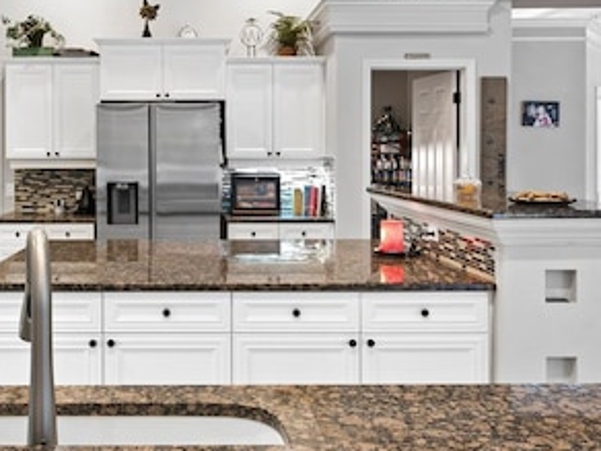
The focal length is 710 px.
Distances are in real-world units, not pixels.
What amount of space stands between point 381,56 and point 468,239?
9.36 feet

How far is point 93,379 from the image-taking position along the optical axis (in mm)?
2548

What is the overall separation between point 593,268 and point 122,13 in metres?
4.42

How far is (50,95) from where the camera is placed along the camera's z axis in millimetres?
5396

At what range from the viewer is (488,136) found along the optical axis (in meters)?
5.75

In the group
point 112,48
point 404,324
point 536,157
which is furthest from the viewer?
point 536,157

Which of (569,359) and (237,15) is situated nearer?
(569,359)

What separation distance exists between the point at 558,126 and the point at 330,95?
11.5 ft

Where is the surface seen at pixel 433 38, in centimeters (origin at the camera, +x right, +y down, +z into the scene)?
(100, -145, 555)

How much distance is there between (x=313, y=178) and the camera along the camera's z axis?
6.00m

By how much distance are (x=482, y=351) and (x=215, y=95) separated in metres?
3.31

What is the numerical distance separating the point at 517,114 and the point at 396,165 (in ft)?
6.03

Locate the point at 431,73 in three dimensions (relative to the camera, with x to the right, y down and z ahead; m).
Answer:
(1.12, -1.34, 6.35)

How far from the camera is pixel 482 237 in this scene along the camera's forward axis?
273cm

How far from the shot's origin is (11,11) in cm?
561

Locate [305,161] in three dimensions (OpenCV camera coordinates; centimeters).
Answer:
(3, -53, 580)

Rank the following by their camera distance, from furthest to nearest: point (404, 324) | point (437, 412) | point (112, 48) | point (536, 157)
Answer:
point (536, 157)
point (112, 48)
point (404, 324)
point (437, 412)

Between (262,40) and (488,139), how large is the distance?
1.97 meters

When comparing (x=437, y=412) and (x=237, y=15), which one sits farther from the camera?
(x=237, y=15)

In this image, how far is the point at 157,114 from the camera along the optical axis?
17.3 ft

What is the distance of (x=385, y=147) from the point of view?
22.7 ft

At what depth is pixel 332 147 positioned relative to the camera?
558 centimetres

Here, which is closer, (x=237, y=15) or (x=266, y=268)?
(x=266, y=268)
